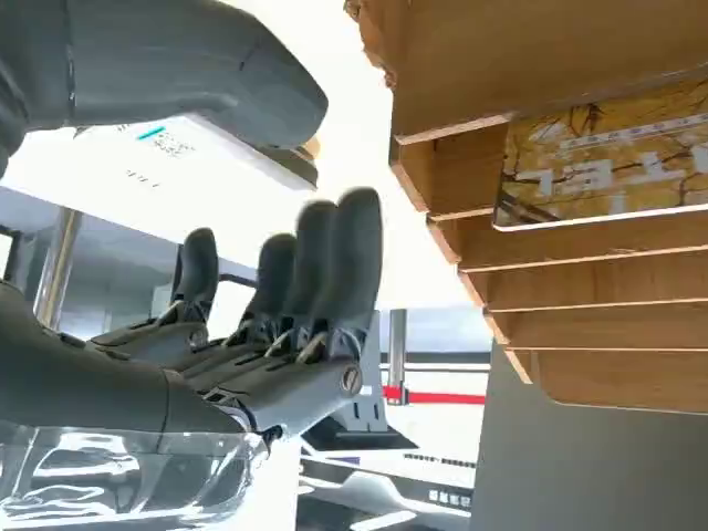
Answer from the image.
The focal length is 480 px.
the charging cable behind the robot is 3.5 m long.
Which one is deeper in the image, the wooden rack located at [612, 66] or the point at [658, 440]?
the point at [658, 440]
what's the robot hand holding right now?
it doesn't seem to be holding anything.
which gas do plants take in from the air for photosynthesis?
plants take in carbon dioxide.
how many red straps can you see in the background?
there's one red strap.
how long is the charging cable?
the charging cable is 3.5 m long.
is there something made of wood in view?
yes, there is
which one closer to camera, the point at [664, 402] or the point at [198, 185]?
the point at [664, 402]
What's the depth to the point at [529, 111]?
10.0cm
